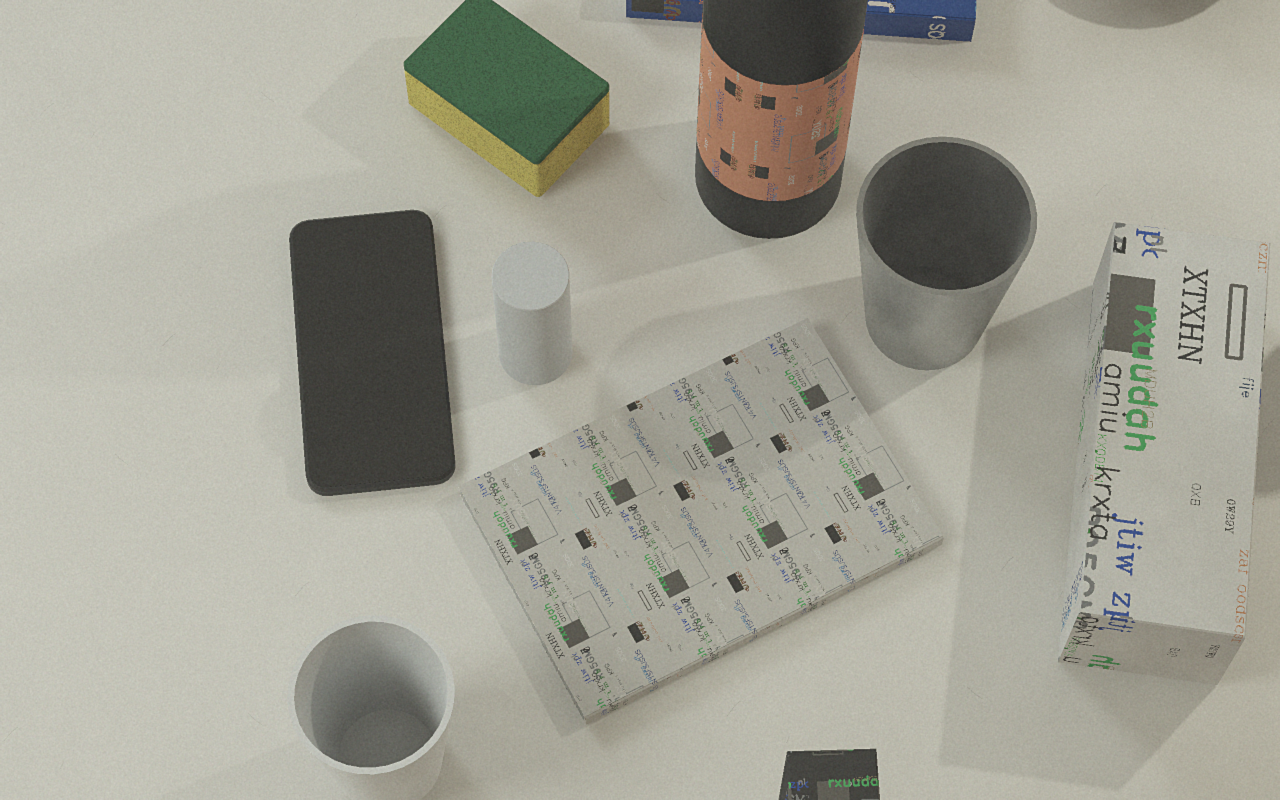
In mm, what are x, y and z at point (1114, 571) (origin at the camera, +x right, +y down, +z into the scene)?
(217, 79, 1266)

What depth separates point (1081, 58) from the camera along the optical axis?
1.460 m

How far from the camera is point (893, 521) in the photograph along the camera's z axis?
1.338 meters

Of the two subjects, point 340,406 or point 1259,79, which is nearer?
point 340,406

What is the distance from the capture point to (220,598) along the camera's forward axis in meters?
1.330

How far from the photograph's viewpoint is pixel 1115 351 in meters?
1.313

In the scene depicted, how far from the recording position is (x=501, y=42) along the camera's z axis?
4.642 ft

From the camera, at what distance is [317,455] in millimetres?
1353

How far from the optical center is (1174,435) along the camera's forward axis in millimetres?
1295

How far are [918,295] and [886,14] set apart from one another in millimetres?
221

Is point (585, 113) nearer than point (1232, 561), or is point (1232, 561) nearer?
point (1232, 561)

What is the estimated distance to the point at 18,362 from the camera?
4.535ft

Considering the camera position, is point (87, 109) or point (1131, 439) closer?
point (1131, 439)

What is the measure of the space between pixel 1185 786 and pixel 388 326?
44.7 centimetres

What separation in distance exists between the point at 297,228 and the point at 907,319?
317 mm

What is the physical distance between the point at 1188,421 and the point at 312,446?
422mm

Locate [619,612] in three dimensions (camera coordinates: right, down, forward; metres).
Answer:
(-0.010, 0.101, 1.318)

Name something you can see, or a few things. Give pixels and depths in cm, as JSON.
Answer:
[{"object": "book", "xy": [698, 519], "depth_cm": 133.8}, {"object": "cup", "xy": [939, 242], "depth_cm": 138.4}]
